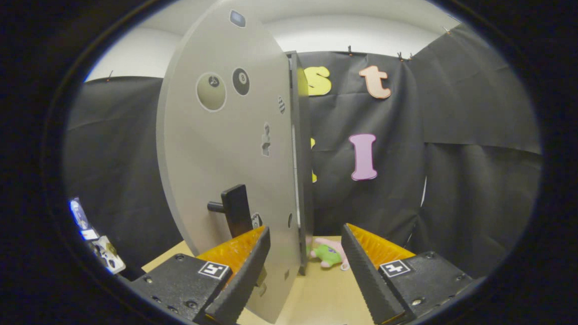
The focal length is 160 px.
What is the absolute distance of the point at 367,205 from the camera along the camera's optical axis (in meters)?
0.890

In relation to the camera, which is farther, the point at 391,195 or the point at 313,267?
the point at 391,195

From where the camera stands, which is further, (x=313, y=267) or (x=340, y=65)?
(x=340, y=65)

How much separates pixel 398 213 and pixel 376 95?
2.915 feet

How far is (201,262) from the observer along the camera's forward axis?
6.8 centimetres

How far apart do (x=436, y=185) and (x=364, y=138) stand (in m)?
0.579

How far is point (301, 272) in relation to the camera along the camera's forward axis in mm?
532

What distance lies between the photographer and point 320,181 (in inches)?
36.56

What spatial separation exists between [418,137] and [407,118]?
0.492 ft

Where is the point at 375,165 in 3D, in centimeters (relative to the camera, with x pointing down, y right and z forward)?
(1.7, 50.4, 85.0)

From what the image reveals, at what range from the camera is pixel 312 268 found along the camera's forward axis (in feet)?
1.890

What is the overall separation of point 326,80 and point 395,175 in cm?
80.0

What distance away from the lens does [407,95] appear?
0.729m

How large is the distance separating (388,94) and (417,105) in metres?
0.221

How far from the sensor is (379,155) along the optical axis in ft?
2.743

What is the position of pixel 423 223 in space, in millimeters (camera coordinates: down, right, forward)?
(467, 884, 711)

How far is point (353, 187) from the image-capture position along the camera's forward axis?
894 mm

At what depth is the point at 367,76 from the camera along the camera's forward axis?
791 millimetres

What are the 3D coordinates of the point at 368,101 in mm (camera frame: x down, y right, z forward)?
(-426, 463, 815)

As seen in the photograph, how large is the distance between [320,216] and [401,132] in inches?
30.80
